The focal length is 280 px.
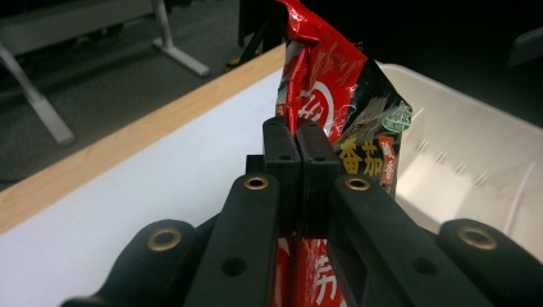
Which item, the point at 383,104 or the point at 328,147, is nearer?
the point at 328,147

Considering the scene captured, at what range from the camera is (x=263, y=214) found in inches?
2.54

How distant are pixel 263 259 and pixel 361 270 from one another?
1.23 inches

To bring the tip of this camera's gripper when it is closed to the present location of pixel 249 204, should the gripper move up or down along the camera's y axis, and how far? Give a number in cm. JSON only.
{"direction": "down", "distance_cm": 1.7}

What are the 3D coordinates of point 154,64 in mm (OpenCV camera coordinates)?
(-710, -543, 1678)

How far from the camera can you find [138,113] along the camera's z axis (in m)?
1.381

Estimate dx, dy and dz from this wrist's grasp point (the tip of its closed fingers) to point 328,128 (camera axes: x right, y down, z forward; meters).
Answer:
(0.022, -0.007, 0.022)

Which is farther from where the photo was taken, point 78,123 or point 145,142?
point 78,123

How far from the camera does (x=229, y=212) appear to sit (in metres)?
0.065

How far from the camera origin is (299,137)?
102 mm

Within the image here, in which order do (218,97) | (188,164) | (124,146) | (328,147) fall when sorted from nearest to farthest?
(328,147), (188,164), (124,146), (218,97)

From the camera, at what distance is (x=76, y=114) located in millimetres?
1343

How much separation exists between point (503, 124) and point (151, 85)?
1586 millimetres

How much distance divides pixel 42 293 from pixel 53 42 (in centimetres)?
151.8

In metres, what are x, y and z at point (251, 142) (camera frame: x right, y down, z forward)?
(-0.027, -0.015, 0.374)

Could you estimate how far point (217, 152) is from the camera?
359 mm

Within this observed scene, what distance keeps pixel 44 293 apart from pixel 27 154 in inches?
49.80

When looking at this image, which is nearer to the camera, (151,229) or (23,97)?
(151,229)

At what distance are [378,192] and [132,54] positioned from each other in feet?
6.575

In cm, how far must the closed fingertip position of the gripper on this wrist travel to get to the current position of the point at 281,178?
2.7

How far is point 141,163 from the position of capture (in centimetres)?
34.1

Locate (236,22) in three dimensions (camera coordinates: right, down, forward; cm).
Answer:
(-27.0, -101.1, 212.6)

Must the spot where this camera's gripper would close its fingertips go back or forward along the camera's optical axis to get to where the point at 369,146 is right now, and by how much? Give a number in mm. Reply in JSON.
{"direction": "forward", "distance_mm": 34}

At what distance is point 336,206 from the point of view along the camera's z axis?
7.5cm

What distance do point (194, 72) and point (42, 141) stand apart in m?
0.812

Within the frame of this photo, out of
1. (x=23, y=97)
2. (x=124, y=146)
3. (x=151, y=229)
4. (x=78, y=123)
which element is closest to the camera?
(x=151, y=229)

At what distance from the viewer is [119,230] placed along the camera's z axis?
0.282 meters
